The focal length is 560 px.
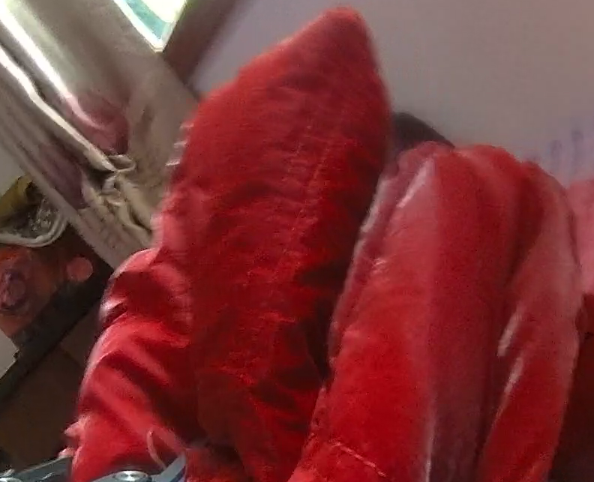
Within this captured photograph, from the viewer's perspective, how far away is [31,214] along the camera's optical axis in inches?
47.19

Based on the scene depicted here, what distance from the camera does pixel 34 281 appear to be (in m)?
1.16

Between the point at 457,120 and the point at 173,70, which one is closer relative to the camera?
the point at 457,120

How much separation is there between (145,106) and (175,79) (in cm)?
6.3

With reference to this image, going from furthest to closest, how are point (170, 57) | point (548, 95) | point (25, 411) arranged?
point (25, 411), point (170, 57), point (548, 95)

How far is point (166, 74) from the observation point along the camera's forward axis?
0.84 meters

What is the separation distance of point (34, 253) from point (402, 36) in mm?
968

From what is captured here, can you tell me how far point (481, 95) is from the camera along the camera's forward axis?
503 mm

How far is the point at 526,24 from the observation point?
424mm

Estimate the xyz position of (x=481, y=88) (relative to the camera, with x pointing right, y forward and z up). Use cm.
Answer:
(17.0, 49.7, 14.9)

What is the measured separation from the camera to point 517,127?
1.634 ft

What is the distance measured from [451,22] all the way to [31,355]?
102.0 cm

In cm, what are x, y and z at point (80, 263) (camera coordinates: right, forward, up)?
(-48.3, 118.8, -3.9)

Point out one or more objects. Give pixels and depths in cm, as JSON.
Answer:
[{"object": "curtain", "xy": [42, 64], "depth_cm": 84.5}]

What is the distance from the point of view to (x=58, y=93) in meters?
0.85

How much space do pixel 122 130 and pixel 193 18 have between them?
249 mm

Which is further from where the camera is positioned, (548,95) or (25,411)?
(25,411)

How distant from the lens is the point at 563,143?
0.45 metres
